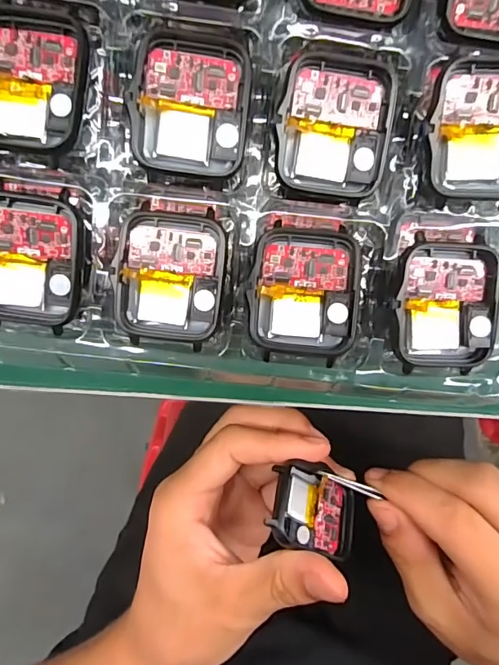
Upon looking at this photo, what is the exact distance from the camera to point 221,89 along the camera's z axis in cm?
15.6

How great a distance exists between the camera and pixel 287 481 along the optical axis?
0.20m

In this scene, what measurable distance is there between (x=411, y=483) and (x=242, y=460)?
0.251 feet

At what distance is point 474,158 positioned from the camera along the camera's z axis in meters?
0.16

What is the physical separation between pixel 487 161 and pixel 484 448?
3.132 feet

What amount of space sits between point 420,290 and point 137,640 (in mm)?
201

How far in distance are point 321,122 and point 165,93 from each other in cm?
5.2

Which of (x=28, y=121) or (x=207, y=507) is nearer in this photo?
(x=28, y=121)

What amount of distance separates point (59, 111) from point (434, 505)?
20.5 cm

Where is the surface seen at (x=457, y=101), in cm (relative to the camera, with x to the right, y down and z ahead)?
(6.8, -7.5, 15.4)

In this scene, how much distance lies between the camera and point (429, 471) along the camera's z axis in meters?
0.21

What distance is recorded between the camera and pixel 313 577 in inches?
6.76

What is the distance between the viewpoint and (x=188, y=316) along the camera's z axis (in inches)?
6.45

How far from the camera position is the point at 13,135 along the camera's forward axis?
151 millimetres

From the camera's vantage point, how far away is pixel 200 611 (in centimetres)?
19.3

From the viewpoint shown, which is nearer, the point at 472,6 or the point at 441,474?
the point at 472,6

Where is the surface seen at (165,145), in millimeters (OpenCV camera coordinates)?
(-28, -62, 157)

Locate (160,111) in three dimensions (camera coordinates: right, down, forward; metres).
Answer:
(-0.029, -0.073, 0.155)

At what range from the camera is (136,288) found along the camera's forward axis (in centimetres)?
16.3

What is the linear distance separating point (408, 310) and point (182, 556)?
14.2cm

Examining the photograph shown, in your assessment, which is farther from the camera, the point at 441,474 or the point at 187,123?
the point at 441,474
